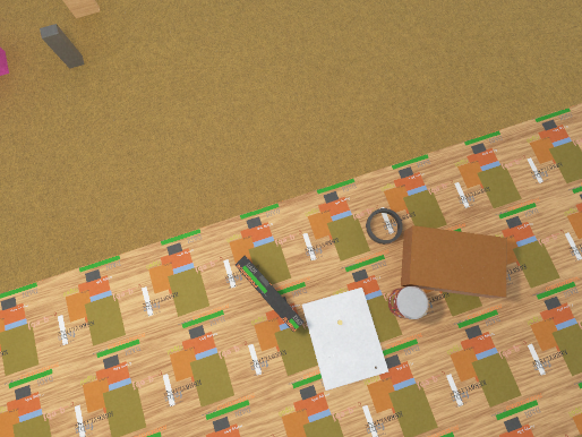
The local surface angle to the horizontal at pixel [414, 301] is 0 deg.
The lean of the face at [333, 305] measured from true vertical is 90 deg.
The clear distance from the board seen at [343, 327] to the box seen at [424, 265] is 97 millimetres.
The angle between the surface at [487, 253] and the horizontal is 0 deg.
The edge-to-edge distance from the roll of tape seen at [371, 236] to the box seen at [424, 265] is 10 millimetres.
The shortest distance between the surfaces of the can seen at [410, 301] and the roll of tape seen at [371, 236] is 114 millimetres.
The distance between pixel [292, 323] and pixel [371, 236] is 301 millimetres.
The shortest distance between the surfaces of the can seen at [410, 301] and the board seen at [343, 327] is 49 millimetres.
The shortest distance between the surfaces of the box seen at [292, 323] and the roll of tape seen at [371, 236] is 273 millimetres.
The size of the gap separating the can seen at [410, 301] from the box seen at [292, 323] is 217 millimetres.
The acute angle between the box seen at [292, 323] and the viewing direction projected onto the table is 45 deg.
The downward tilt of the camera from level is 79 deg.
